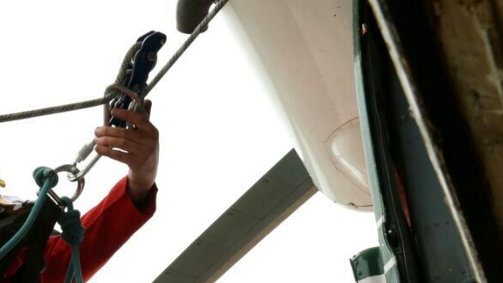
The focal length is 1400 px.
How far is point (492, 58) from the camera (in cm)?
138.3
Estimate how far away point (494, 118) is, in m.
1.406
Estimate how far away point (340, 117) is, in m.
2.934
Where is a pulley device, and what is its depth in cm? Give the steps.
Pixel: (123, 95)
Edges: (73, 179), (159, 32)
Apparent size = √((159 - 73)² + (179 - 32)²) = 170 px
True size ≈ 31.5 cm
Depth = focal length · true size / apparent size = 1400 · 31.5 / 170 = 259.4 cm
